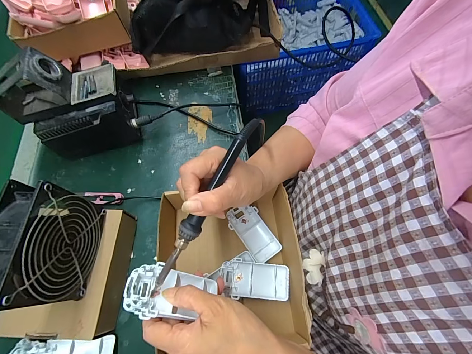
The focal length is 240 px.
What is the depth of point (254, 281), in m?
0.33
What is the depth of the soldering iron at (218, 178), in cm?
24.9
